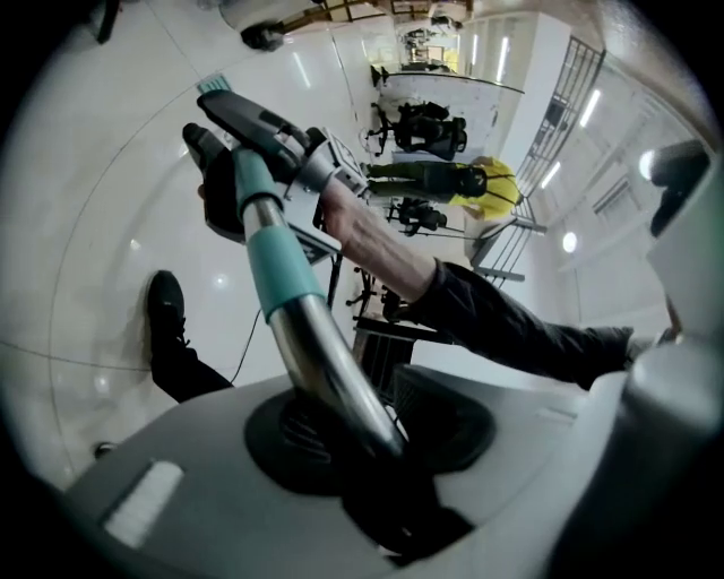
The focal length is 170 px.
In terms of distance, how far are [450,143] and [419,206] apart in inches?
49.48

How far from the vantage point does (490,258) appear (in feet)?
10.691

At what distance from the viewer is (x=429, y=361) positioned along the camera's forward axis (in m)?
2.876

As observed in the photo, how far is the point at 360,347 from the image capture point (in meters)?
2.312

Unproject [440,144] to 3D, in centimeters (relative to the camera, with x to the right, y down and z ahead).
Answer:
(86.1, -160.3, 146.0)

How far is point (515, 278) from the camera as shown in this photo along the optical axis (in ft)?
9.661

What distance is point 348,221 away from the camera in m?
0.191

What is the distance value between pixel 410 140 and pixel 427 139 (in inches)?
7.43

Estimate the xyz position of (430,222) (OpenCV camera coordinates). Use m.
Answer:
(1.147, -1.129, 2.684)

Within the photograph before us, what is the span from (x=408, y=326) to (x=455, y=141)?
2.219 meters

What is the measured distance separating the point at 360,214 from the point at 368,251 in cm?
4.7

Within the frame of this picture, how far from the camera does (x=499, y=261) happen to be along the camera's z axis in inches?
126.04

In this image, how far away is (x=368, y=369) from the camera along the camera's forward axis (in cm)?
249.0

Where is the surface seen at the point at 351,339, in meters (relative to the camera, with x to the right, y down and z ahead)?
(-0.150, 0.661, 2.132)

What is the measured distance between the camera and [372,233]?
0.678 ft

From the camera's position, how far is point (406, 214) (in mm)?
2721
